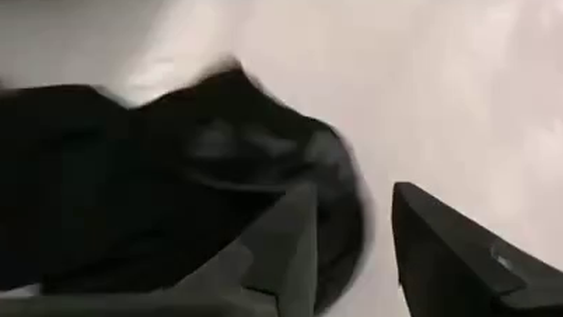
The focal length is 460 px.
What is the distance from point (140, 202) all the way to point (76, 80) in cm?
11.1

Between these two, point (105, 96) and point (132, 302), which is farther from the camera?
point (105, 96)

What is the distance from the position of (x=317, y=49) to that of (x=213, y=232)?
160mm

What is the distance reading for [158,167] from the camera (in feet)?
0.902

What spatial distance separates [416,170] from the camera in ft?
1.057

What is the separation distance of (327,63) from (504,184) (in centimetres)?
16.0

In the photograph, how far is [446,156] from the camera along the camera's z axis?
328 millimetres

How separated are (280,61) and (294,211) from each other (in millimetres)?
263

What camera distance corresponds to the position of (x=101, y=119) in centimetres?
27.9

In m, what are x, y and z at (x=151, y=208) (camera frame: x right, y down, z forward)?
(-0.074, 0.028, 0.269)

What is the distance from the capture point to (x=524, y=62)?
360 mm

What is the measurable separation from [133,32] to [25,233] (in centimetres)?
15.4

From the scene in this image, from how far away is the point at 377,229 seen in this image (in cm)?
30.7

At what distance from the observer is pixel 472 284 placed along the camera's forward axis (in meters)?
0.063

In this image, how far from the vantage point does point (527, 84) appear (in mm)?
353

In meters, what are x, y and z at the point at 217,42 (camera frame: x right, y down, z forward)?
(-0.047, -0.087, 0.337)

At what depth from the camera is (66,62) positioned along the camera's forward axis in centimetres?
32.1

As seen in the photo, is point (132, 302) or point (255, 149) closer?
point (132, 302)

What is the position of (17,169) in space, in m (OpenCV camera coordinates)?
(-0.150, 0.005, 0.267)

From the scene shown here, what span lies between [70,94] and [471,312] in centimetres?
27.5
